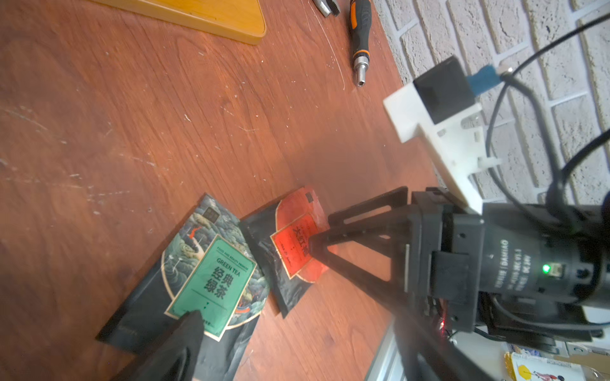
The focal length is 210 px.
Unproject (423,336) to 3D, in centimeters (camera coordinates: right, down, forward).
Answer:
(4.4, 4.7, 7.5)

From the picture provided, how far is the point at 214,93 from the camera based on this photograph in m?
0.171

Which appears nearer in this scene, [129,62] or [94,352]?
[94,352]

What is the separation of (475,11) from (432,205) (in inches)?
19.45

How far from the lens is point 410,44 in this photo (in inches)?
18.94

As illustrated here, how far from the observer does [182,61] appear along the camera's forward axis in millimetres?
160

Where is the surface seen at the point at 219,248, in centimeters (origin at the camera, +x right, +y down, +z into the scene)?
(-5.6, 3.4, 14.9)

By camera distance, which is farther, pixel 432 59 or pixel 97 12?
pixel 432 59

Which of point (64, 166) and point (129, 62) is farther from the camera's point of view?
point (129, 62)

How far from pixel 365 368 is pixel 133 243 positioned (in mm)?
242

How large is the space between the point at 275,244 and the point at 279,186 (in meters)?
0.050

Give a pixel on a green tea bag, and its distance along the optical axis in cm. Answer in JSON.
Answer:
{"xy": [212, 280], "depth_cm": 14.2}

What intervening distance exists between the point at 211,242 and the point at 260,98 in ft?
0.426

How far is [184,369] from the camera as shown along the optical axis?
0.262 ft

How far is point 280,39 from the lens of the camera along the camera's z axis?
0.772 feet

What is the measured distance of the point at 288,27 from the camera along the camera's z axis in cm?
24.7

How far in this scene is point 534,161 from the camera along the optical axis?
1.434ft

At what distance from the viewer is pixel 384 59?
0.421 m
